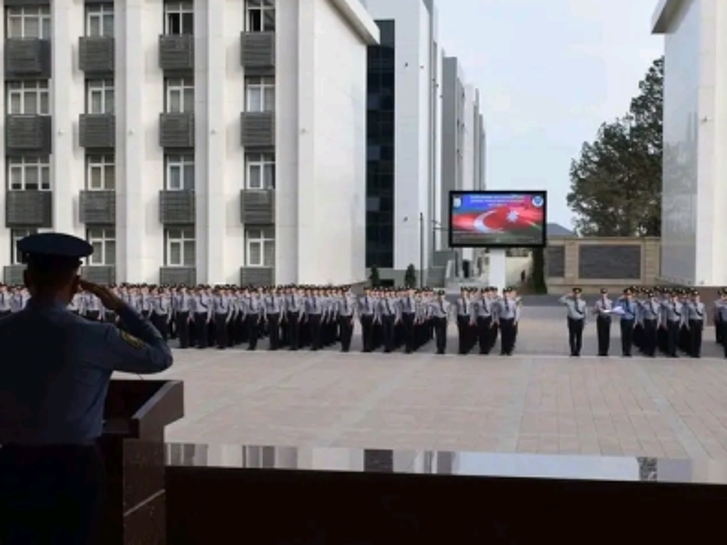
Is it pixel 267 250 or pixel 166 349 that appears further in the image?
pixel 267 250

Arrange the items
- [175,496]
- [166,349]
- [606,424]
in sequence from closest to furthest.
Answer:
[166,349]
[175,496]
[606,424]

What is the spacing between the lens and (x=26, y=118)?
32.5 meters

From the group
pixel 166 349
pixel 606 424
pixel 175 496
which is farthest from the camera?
pixel 606 424

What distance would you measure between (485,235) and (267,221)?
29.0 ft

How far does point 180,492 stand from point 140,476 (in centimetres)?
46

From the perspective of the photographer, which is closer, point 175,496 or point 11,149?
point 175,496

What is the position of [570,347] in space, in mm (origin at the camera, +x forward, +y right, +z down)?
(22056, 4668, 1701)

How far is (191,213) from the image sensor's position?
1265 inches

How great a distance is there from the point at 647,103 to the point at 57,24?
39.7 meters

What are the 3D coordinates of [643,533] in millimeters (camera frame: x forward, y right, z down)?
(3869, 1116, 1039)

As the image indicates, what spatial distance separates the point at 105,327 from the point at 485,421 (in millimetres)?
9451

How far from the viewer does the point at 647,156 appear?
197 ft

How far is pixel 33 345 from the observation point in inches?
125

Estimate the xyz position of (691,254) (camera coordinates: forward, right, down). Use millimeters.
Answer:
(30840, 10379, -582)

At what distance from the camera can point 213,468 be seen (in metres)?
4.15

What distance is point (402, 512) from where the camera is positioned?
4.03m

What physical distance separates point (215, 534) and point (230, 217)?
28330 mm

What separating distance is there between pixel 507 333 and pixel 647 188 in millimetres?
42414

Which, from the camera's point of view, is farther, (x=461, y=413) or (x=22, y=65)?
(x=22, y=65)

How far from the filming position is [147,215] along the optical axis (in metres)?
32.3

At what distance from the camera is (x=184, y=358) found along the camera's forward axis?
804 inches

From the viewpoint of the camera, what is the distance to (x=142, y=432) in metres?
3.66
